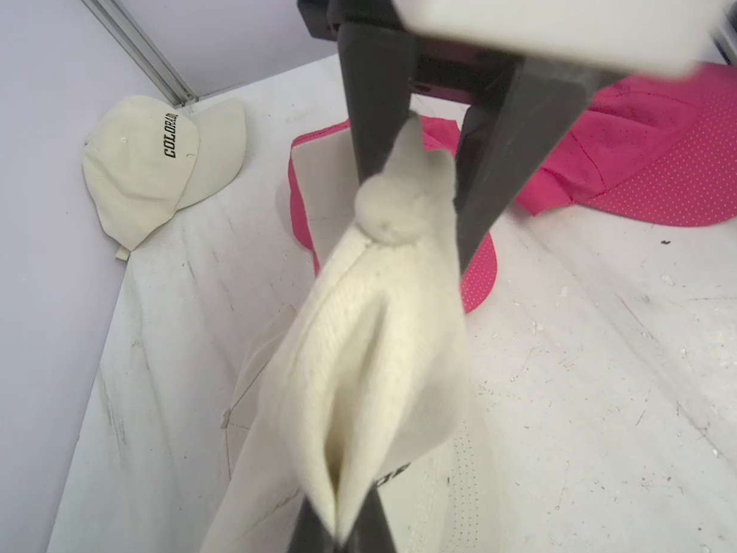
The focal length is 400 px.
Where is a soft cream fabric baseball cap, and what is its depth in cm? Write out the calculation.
Location: (159, 159)
Opposite edges: (93, 198), (236, 99)
Size in the image = √((236 - 93)² + (198 - 99)²) = 174 px
Physical size ≈ 24.5 cm
Depth = focal length × physical size / size in the image = 400 × 24.5 / 174 = 56.3 cm
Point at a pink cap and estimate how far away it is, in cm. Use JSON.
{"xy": [676, 152], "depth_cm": 33.9}
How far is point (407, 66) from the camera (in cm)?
10.6
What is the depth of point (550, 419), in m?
0.31
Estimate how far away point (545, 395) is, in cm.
31.8
